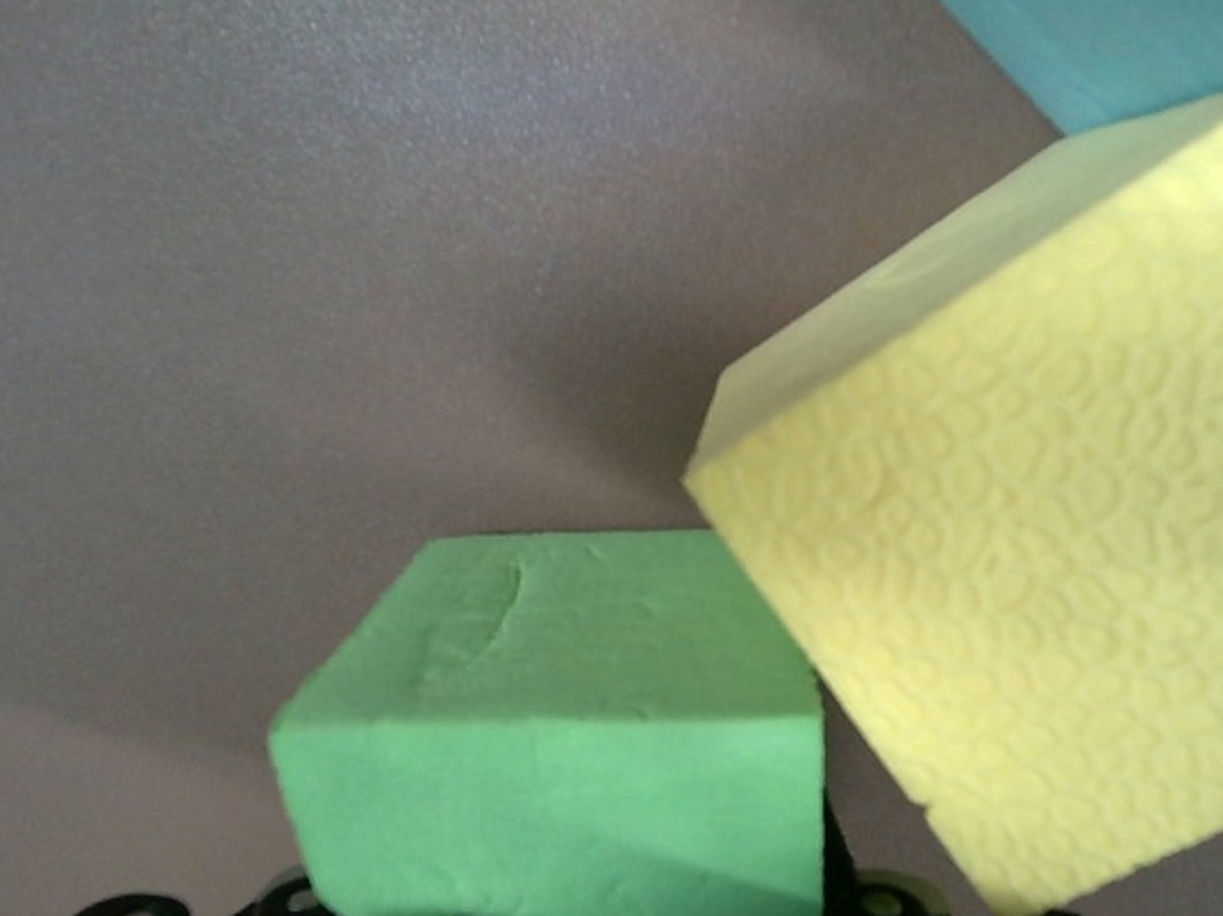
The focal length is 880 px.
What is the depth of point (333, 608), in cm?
16.1
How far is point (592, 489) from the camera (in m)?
0.15
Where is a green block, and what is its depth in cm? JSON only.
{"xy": [560, 739], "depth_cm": 9.4}
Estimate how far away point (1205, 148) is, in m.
0.07
